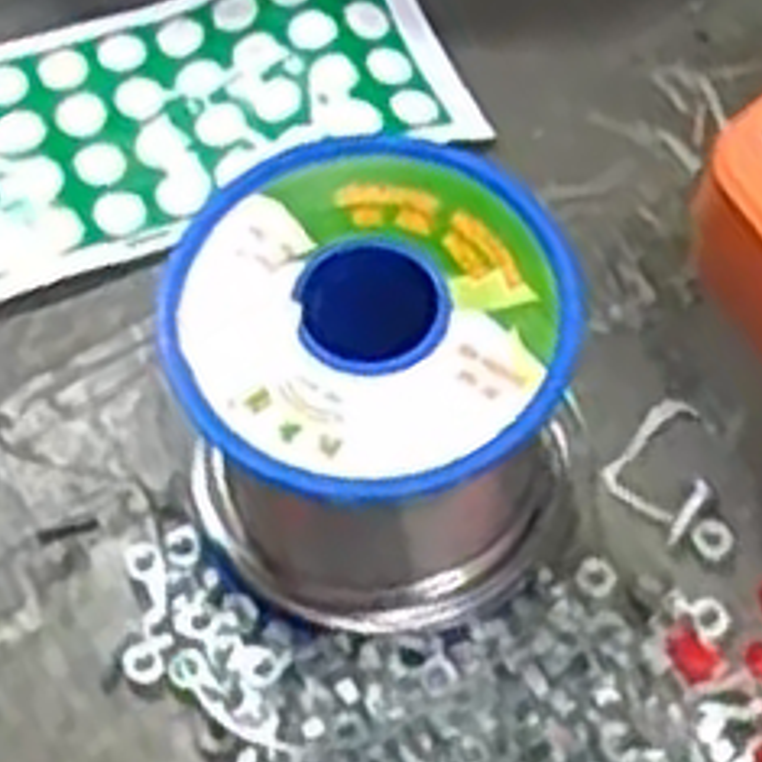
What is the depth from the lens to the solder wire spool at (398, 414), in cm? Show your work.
Opposite edges: (371, 137), (371, 633)
Real span across the view: about 8.5 cm
Apparent span = 633 - 137 = 496 px
Focal length: about 1980 px
Depth = focal length * real span / apparent span = 1980 * 8.5 / 496 = 33.9 cm
